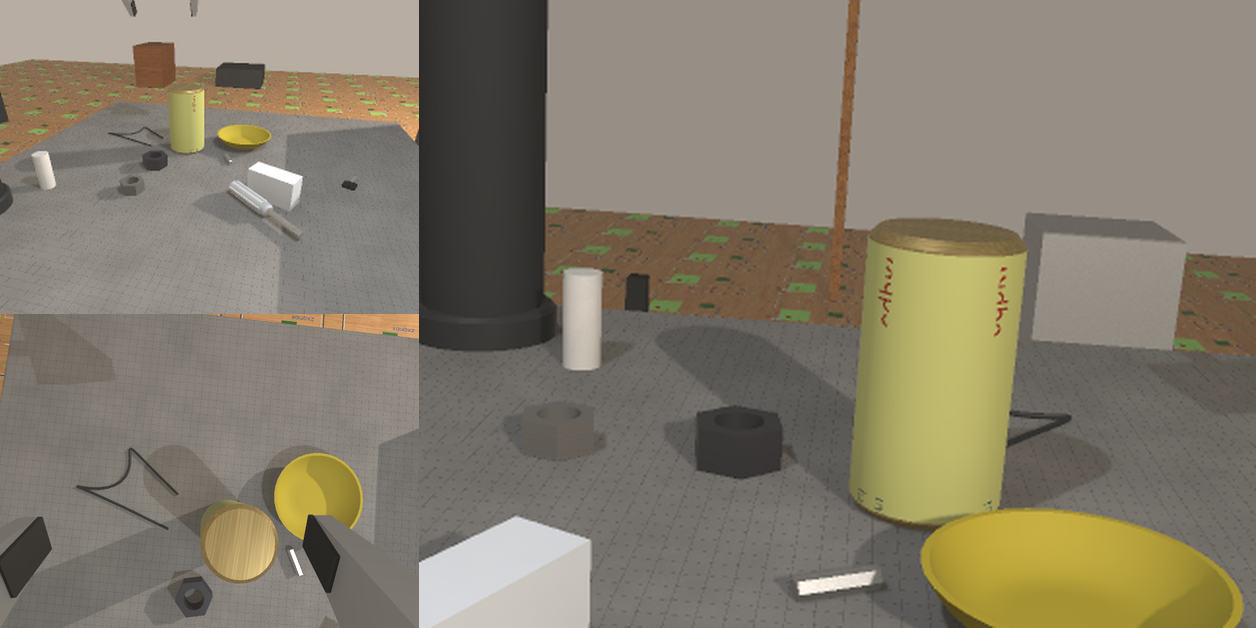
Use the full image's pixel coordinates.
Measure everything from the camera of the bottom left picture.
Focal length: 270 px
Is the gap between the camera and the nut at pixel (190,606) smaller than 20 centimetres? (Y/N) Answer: N.
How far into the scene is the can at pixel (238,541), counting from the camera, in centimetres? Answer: The can at pixel (238,541) sits about 22.5 centimetres away.
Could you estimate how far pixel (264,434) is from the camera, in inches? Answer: It's about 14.0 inches away.
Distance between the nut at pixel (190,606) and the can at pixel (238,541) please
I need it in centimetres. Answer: It's about 15.2 centimetres.
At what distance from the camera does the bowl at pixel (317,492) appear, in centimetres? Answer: It's about 34.9 centimetres away.
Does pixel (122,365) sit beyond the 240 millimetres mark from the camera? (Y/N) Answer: Y.
